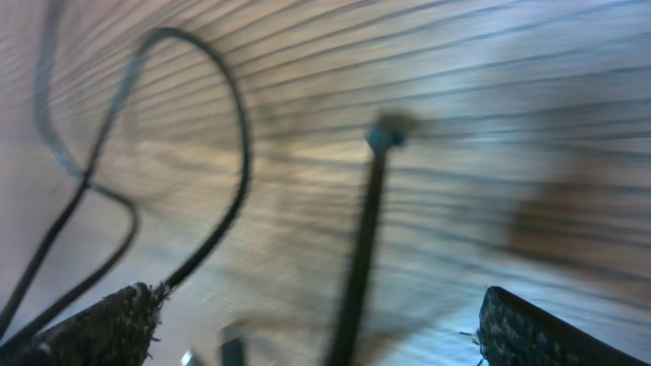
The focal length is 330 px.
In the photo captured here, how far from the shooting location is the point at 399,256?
0.434 ft

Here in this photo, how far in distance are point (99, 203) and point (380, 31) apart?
26.0cm

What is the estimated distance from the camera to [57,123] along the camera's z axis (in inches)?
11.03

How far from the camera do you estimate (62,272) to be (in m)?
0.34

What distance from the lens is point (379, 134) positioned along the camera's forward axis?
12.7cm

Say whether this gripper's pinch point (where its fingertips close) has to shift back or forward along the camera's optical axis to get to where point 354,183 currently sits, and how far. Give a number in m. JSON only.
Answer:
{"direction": "forward", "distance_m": 0.042}

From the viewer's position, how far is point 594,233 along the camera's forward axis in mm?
97

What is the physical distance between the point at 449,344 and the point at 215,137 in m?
0.15

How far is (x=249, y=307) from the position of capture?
18.8 cm

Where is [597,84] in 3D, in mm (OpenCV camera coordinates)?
(76, -27, 91)

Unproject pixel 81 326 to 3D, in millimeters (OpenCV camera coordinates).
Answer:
(-49, 30, 66)

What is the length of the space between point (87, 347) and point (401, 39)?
4.88 inches

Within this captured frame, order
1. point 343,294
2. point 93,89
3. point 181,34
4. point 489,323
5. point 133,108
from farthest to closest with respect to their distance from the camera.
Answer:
point 93,89
point 133,108
point 181,34
point 343,294
point 489,323

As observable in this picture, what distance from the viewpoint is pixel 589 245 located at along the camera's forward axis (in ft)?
0.32

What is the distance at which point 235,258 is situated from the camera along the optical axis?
7.36 inches

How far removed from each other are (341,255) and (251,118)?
7.8 centimetres

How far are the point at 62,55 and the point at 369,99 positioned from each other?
26.2 centimetres

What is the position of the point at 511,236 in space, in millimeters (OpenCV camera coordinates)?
(63, 18, 109)

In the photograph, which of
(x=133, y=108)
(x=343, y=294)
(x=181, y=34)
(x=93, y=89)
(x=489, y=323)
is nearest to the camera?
(x=489, y=323)

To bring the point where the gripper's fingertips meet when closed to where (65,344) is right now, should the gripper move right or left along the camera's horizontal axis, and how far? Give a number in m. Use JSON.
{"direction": "left", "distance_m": 0.048}

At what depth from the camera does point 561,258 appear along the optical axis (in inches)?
4.04

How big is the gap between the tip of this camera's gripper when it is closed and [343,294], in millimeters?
59

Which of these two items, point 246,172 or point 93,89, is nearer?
point 246,172

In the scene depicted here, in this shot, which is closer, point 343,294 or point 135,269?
point 343,294

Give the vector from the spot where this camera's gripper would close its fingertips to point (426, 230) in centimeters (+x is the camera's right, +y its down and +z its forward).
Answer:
(3.9, -1.6, 2.9)

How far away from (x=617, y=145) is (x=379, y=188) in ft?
0.24
